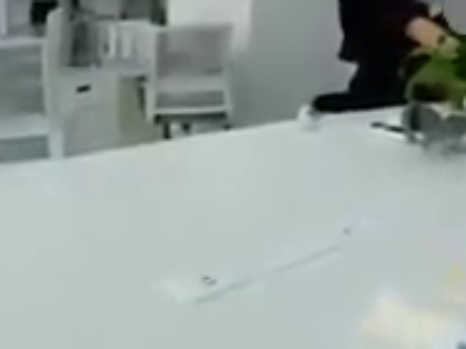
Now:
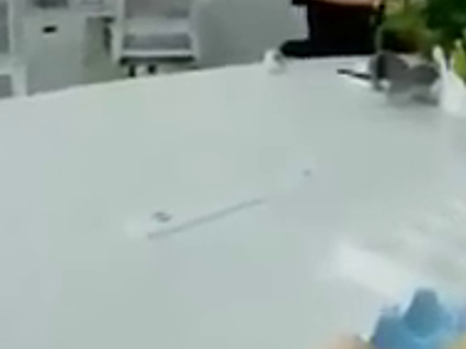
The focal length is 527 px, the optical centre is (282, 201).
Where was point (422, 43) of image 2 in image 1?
[453, 93]
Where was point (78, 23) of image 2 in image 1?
[111, 82]
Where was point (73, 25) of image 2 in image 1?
[106, 85]
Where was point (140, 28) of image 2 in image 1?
[172, 86]
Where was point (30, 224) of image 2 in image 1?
[79, 288]
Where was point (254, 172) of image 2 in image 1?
[295, 232]
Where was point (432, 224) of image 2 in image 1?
out of view
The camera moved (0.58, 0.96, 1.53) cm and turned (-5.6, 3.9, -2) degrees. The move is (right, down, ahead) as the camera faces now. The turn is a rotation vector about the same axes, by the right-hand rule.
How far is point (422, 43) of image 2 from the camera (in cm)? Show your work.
Match in image 1: (453, 93)
Lens distortion: too large to triangulate
Estimated depth ≈ 97.6 cm
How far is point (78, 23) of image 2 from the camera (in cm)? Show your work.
Match in image 1: (111, 82)
Lens distortion: too large to triangulate
Estimated depth ≈ 243.9 cm
